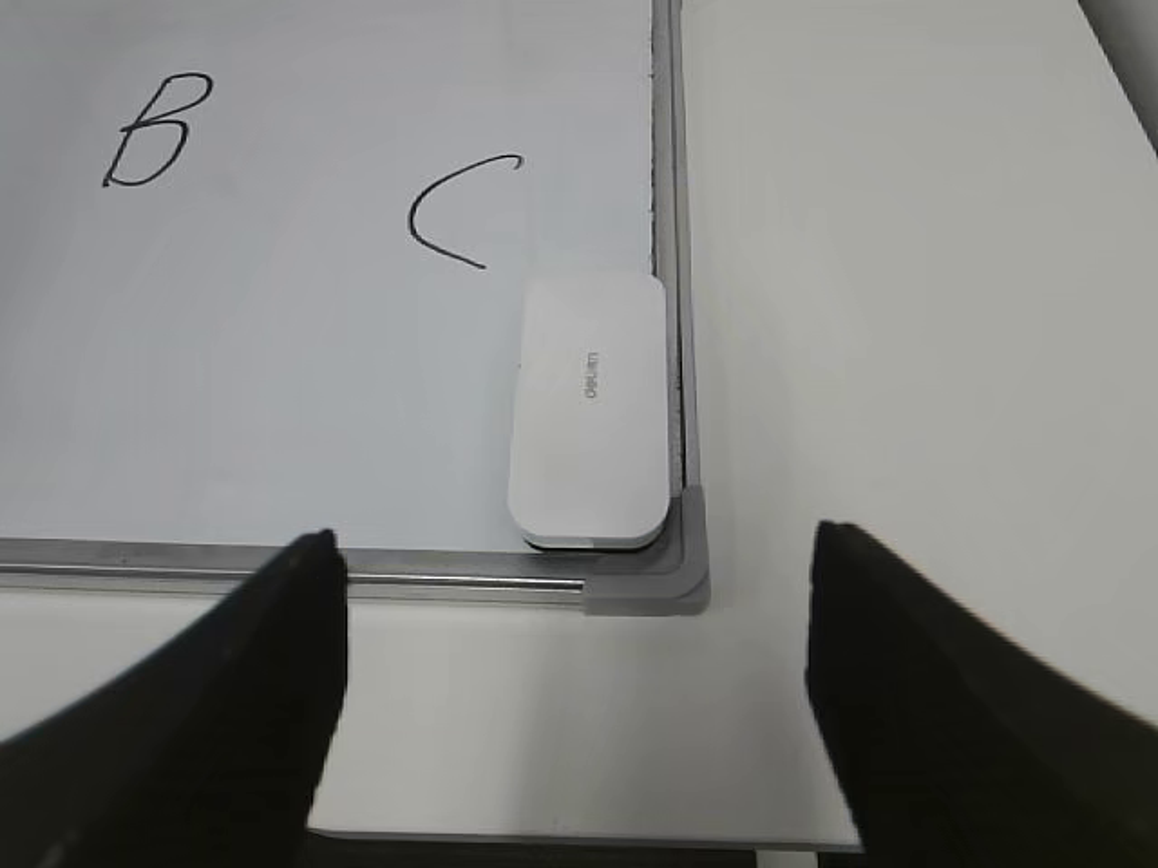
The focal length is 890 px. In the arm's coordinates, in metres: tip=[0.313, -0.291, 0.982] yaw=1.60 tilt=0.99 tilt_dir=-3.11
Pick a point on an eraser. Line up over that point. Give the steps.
Eraser: pixel (588, 409)
Going straight down, the gripper lands at: (570, 810)
Offset right in the image: about 0.009 m
Offset up in the image: about 0.142 m
Image right, in the arm's axes = (cos(yaw), sin(yaw)) = (cos(1.60), sin(1.60)) = (-0.029, 1.000)
Image up, in the arm's axes = (-sin(yaw), cos(yaw)) = (-1.000, -0.029)
Move = offset right * image right + offset up * image up = 0.009 * (-0.029, 1.000) + 0.142 * (-1.000, -0.029) = (-0.142, 0.005) m
Target = tip + move = (0.313, -0.291) + (-0.142, 0.005) = (0.171, -0.286) m
Distance to move = sqrt((-0.142)^2 + 0.005^2) = 0.142 m
Already lined up (within 0.02 m)? 0.142 >= 0.02, so no
